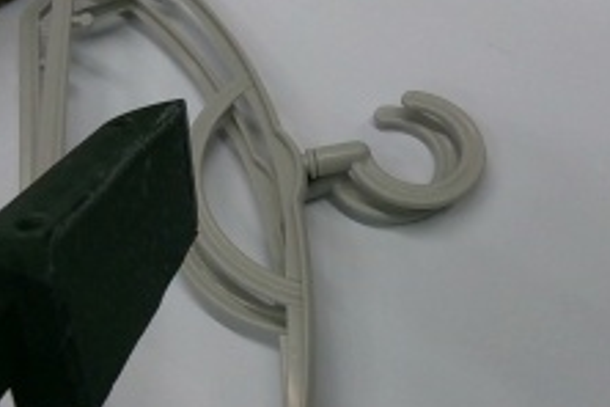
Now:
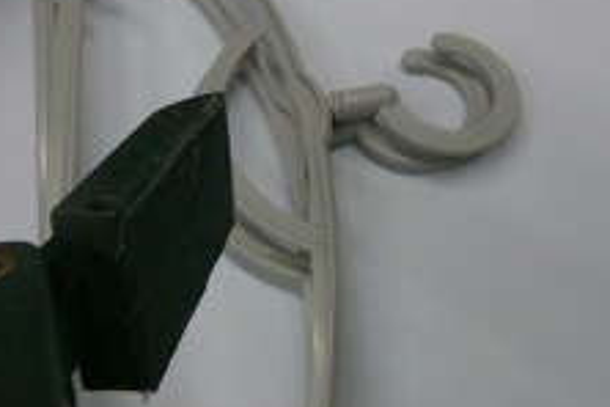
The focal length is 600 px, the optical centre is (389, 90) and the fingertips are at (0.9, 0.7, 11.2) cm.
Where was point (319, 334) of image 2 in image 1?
[295, 385]
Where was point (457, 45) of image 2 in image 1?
[426, 102]
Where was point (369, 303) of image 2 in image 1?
[343, 354]
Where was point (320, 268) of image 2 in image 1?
[295, 320]
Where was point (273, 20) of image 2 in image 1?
[251, 80]
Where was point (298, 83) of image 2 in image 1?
[274, 141]
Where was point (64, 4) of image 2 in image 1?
[50, 65]
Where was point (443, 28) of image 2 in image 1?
[413, 86]
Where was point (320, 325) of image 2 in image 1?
[295, 377]
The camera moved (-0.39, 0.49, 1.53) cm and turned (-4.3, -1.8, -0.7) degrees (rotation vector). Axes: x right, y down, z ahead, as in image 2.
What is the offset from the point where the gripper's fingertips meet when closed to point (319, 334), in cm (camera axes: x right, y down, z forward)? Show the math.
Same point in image 1: (295, 385)
Lens distortion: small
Without the rotation = (295, 385) rotated by (4.3, 1.8, 0.7) degrees = (314, 329)
Disparity in x = 314 − 319 = -5 px, too small to triangulate
Depth ≈ 19.5 cm
Right of the camera = (x − centre x) × depth ÷ focal length = (319 − 389) × 19.5 ÷ 600 = -2.3 cm
Down from the camera = (y − centre y) × depth ÷ focal length = (334 − 90) × 19.5 ÷ 600 = 7.9 cm
From the fingertips = (right, down, depth) − fingertips = (-2.3, 7.9, 19.5) − (0.9, 0.7, 11.2) = (-3.2, 7.2, 8.3) cm
Between the fingers? no
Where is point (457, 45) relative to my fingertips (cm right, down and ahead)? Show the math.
Same point in image 1: (426, 102)
Lens distortion: small
Without the rotation = (426, 102) rotated by (4.3, 1.8, 0.7) degrees = (445, 57)
Disparity in x = 445 − 457 = -12 px
Pixels from centre = 445 − 389 = 56 px
Depth = (focal length × move right − pixels from centre × move ahead) ÷ disparity = (600 × (-0.39) − 56 × 1.53) ÷ (-12) = (-234 − 85.68) ÷ (-12) = -319.68 ÷ (-12) = 26.6 cm
Right of the camera = (x − centre x) × depth ÷ focal length = (457 − 389) × 26.6 ÷ 600 = 3.0 cm
Down from the camera = (y − centre y) × depth ÷ focal length = (45 − 90) × 26.6 ÷ 600 = -2.0 cm
From the fingertips = (right, down, depth) − fingertips = (3.0, -2.0, 26.6) − (0.9, 0.7, 11.2) = (2.1, -2.7, 15.4) cm
Between the fingers? no
